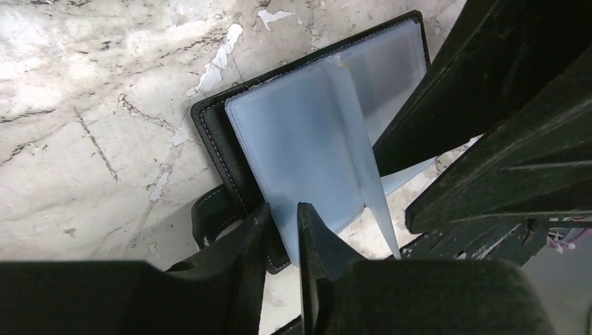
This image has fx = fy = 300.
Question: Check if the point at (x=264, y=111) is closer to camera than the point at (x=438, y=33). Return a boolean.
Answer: True

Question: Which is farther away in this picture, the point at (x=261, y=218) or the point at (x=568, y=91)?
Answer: The point at (x=261, y=218).

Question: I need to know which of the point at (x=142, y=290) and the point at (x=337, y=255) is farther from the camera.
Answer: The point at (x=337, y=255).

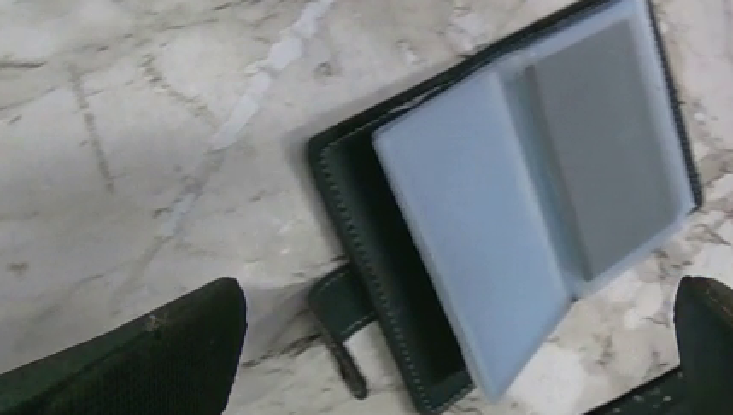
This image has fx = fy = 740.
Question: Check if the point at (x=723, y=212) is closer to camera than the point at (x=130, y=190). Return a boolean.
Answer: False

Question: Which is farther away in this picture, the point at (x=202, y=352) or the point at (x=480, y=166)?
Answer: The point at (x=480, y=166).

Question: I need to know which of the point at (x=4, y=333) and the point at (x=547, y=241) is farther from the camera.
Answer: The point at (x=547, y=241).

